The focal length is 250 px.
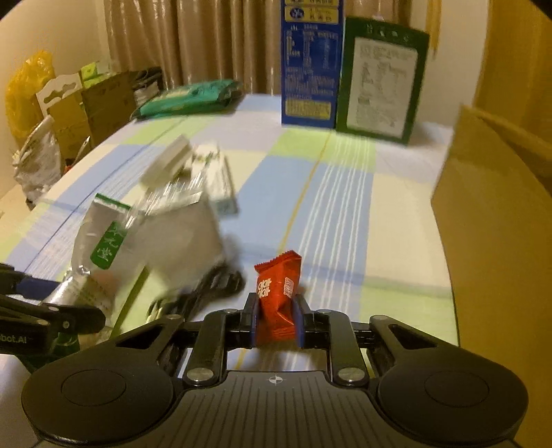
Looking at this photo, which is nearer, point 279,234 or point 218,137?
point 279,234

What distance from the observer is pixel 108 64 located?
2.841ft

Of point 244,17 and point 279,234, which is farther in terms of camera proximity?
point 244,17

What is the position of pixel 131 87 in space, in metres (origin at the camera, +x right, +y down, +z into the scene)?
(-0.706, -0.747, 0.976)

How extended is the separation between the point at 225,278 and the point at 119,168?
0.907 feet

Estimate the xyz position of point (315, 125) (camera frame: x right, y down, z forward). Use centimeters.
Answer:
(6.6, -18.1, 38.5)

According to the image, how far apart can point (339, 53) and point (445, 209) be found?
25.7 cm

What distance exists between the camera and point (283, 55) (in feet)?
1.023

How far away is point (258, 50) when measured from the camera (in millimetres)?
1034

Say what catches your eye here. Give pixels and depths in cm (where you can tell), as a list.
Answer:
- cardboard box (497, 221)
- small red snack packet (278, 293): 12.7 cm

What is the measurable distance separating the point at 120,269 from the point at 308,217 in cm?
17.3

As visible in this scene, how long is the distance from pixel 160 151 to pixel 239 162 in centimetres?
14.0

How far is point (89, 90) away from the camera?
2.303 ft

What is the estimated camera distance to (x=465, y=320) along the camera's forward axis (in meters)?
0.148

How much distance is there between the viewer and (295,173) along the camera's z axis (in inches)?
11.83

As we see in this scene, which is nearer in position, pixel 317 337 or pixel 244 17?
pixel 317 337

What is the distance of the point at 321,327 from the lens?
0.309 feet

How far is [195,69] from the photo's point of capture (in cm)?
117.7
